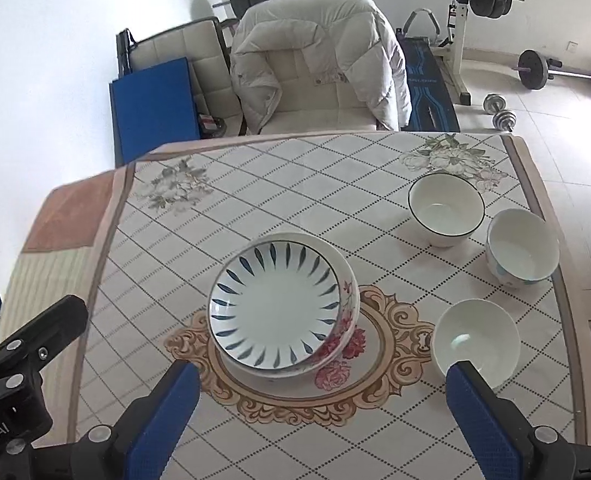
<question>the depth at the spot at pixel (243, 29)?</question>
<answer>Approx. 93.6 cm</answer>
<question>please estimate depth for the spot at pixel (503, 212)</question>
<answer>Approx. 40.2 cm</answer>
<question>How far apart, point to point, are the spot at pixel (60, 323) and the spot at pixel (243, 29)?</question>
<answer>Approx. 109.6 cm</answer>
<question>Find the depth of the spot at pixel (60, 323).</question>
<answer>Approx. 11.7 cm</answer>
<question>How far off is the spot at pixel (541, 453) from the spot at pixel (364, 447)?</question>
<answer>Approx. 35.0 cm</answer>
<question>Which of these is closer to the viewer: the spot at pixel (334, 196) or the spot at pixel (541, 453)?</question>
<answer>The spot at pixel (541, 453)</answer>
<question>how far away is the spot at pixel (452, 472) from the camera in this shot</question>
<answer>Approx. 30.2 cm</answer>
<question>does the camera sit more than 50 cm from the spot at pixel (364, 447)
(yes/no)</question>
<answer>No</answer>
